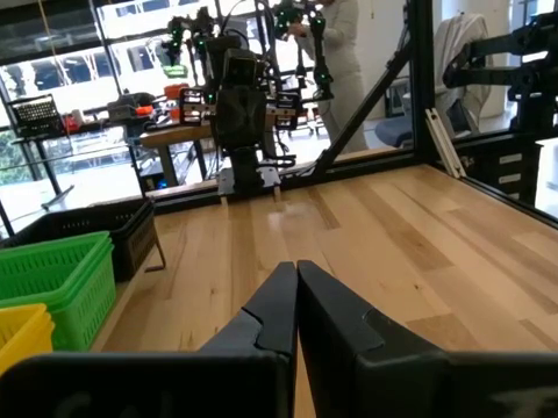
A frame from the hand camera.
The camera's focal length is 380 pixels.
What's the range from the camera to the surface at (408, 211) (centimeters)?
Roughly 58.1 cm.

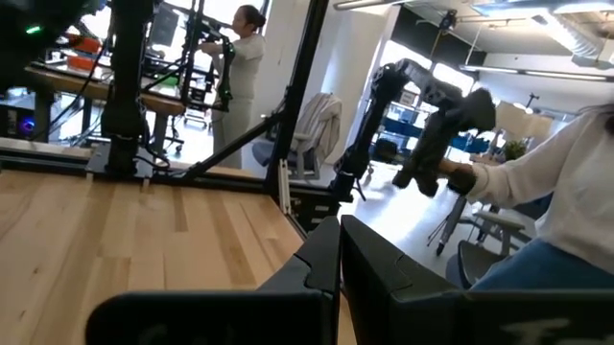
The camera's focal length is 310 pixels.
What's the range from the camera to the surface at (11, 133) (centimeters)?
Roughly 209.8 cm.

